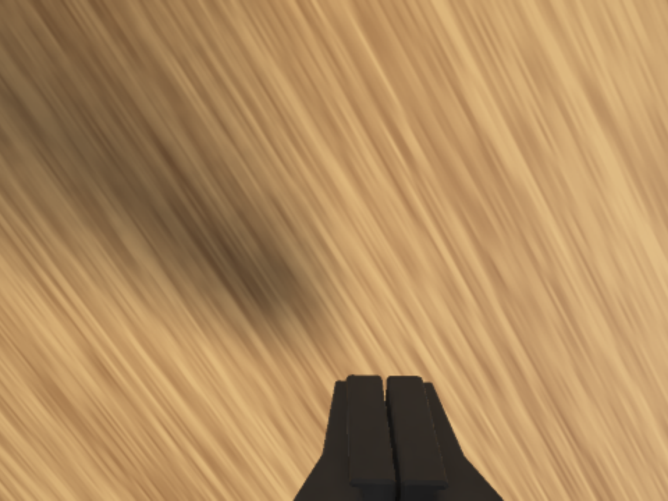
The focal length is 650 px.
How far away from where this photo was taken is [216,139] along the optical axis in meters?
0.139

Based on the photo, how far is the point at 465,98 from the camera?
5.31 inches

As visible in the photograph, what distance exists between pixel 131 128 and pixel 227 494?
96mm

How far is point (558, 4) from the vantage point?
0.422 feet

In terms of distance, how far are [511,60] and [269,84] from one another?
49 mm

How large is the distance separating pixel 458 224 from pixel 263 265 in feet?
0.146

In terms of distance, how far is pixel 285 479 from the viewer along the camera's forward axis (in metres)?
0.167

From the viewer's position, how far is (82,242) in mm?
148

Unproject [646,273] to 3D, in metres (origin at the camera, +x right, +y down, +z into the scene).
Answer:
(0.069, 0.005, 0.146)

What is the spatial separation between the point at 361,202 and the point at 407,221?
0.036 feet

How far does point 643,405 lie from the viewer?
15.6 centimetres

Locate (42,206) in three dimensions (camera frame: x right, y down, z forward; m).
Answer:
(-0.066, -0.010, 0.146)

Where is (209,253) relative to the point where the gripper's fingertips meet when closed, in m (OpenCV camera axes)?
(-0.038, -0.033, 0.023)

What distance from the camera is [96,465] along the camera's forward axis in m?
0.168

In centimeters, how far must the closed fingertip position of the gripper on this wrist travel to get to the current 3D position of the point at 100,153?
8.3

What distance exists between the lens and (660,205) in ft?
0.462

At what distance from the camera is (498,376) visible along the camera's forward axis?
0.155 meters

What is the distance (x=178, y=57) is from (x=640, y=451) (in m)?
0.141

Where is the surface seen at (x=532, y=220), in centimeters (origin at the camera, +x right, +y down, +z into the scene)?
(4.3, -0.6, 14.3)

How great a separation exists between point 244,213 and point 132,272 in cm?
3.0
